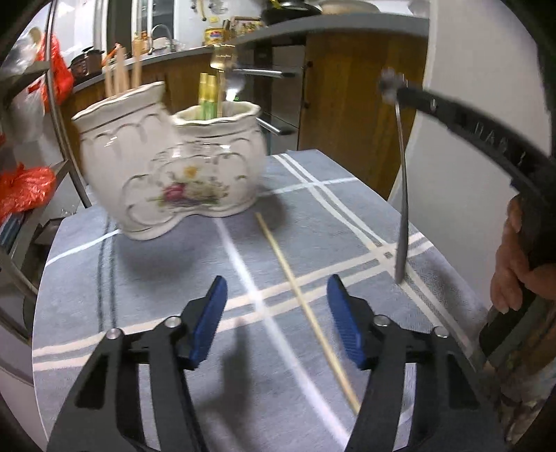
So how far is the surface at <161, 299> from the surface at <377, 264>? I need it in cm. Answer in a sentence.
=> Measured point to point, the surface at <161, 299> and the surface at <377, 264> are 17.8 cm apart.
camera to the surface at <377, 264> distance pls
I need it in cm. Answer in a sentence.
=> Along the camera's viewing axis, the surface at <377, 264> is 16.9 cm out.
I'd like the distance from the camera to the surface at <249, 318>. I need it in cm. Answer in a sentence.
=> The camera sees the surface at <249, 318> at a depth of 13.5 cm.
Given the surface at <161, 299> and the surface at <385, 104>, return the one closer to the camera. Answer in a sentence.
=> Between the surface at <161, 299> and the surface at <385, 104>, the lens is nearest to the surface at <161, 299>.
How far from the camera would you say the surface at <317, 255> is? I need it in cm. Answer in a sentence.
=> The scene depth at the surface at <317, 255> is 17.7 cm.
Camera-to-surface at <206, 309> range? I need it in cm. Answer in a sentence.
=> The surface at <206, 309> sits 8.3 cm from the camera.
